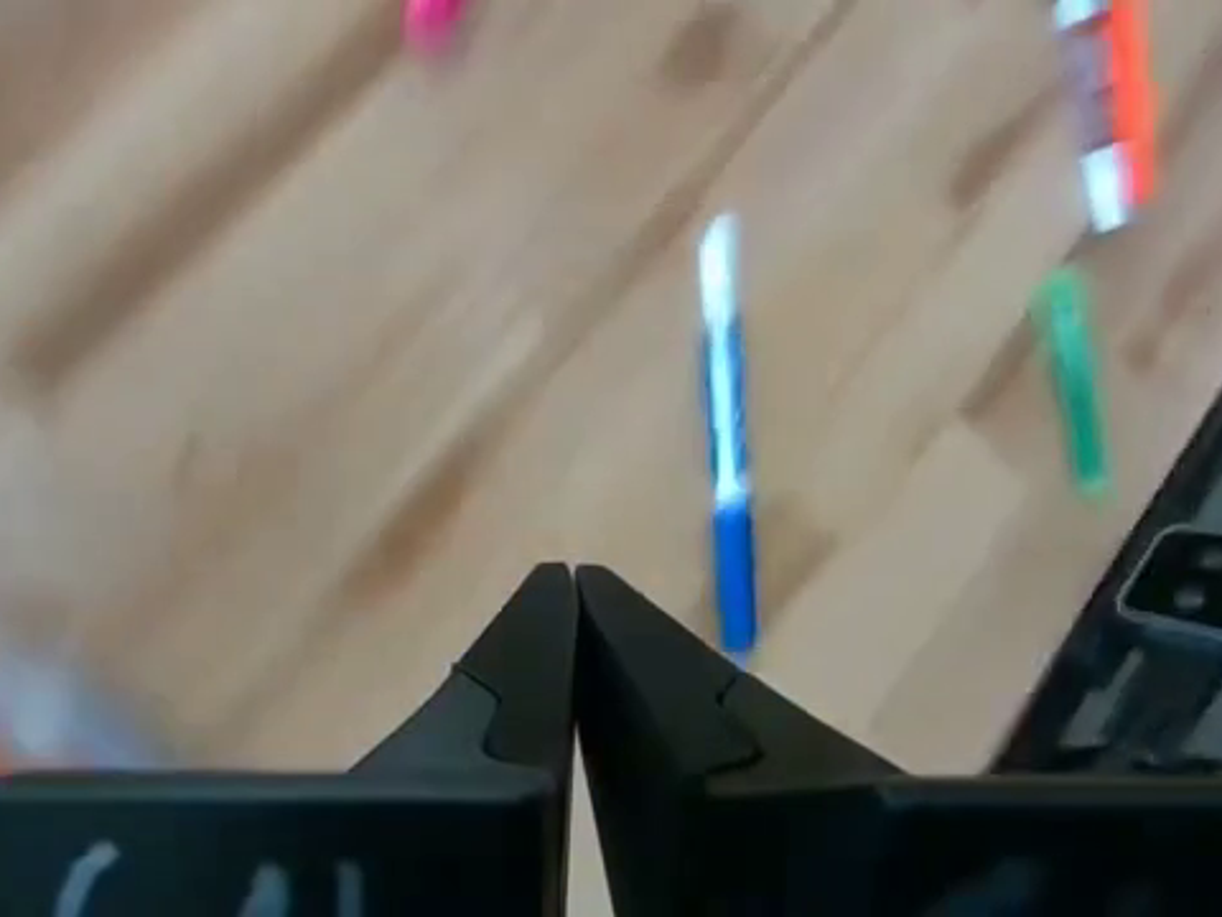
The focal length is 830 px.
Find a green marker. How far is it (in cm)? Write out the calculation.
Location: (1065, 294)
Opposite edges: (1057, 271), (1080, 491)
Size in pixels = sqrt((1080 - 1057)**2 + (491 - 271)**2) = 221 px
Physical size ~ 8.6 cm
Depth = focal length * physical size / size in pixels = 830 * 8.6 / 221 = 32.3 cm
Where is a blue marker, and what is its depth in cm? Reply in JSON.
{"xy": [719, 245], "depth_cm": 27.3}
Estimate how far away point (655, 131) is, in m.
0.27
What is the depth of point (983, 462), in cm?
30.4
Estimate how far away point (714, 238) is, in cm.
27.2
